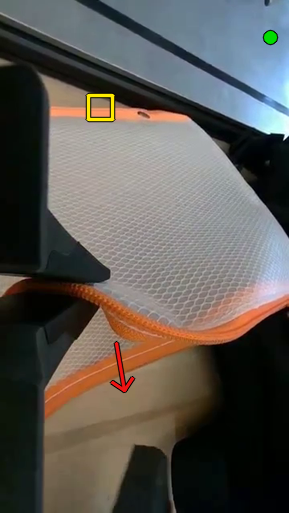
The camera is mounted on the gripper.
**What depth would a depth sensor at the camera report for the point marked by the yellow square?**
Around 0.26 metres.

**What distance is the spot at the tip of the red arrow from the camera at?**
Around 0.23 metres.

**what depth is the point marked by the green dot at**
Around 1.97 metres.

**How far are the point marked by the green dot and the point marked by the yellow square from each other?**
Around 2.52 metres.

